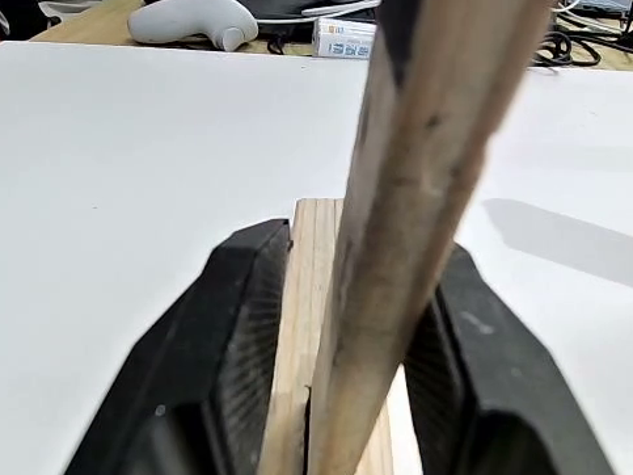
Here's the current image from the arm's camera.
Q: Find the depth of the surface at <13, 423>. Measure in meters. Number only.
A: 0.137
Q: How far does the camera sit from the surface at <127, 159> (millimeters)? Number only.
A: 258
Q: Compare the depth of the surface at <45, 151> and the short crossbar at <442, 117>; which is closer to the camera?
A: short crossbar at <442, 117>
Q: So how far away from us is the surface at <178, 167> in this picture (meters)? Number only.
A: 0.253
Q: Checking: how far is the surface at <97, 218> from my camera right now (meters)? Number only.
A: 0.215
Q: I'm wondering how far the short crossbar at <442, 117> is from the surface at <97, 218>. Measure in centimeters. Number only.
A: 21.6
